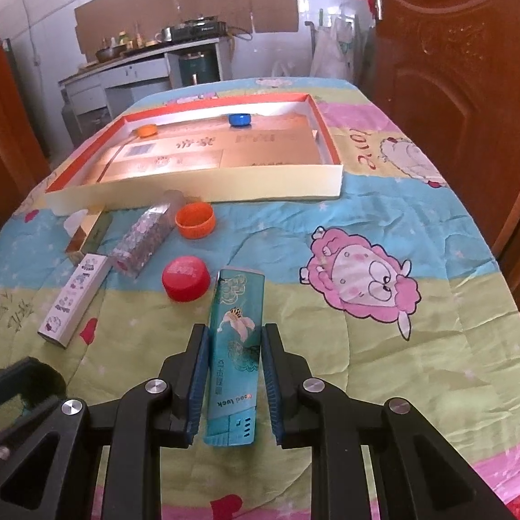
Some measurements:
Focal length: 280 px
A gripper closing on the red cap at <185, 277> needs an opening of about 29 mm.
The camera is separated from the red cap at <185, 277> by 169 mm.
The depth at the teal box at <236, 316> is 119 mm.
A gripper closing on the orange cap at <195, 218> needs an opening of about 30 mm.
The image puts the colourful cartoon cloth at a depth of 161 mm.
